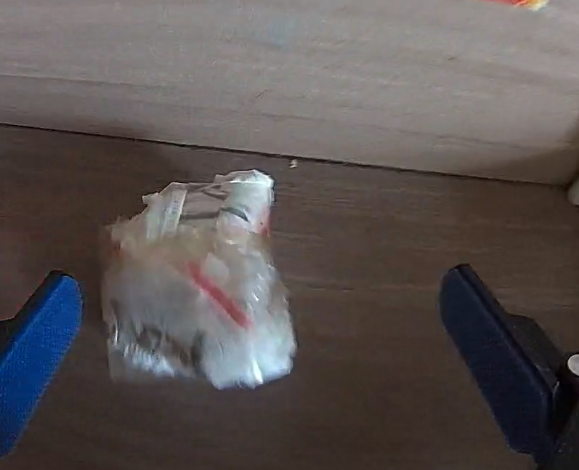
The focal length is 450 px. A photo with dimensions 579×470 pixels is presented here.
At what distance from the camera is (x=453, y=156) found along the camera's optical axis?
163mm

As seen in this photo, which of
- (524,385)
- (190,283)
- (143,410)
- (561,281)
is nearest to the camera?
(524,385)

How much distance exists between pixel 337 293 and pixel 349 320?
0.033ft

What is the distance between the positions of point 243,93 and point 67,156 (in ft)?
0.26

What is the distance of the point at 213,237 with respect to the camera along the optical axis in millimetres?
110

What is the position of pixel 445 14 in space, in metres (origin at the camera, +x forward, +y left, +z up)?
(0.109, -0.045, 0.060)

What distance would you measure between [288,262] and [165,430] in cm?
6.9

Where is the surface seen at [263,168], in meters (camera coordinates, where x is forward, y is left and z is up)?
(0.169, 0.010, 0.025)

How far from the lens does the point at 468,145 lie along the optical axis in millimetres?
156

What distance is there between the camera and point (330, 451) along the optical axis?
123mm

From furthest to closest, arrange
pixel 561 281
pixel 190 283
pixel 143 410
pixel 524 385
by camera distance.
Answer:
pixel 561 281 > pixel 143 410 > pixel 190 283 > pixel 524 385

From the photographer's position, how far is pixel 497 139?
0.15 metres

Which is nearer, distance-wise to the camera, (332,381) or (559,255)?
(332,381)

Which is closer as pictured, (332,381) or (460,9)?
(460,9)

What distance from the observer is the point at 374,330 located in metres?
0.14

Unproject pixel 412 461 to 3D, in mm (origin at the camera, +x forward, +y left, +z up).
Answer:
(122, -38, -71)

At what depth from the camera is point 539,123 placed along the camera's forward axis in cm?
14.2

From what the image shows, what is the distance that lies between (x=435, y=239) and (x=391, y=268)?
0.85 inches

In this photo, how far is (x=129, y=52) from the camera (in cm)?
13.1

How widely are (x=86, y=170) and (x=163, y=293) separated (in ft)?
0.28

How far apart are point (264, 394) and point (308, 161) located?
89 millimetres

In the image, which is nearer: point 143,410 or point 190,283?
point 190,283

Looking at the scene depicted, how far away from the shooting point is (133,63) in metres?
0.14
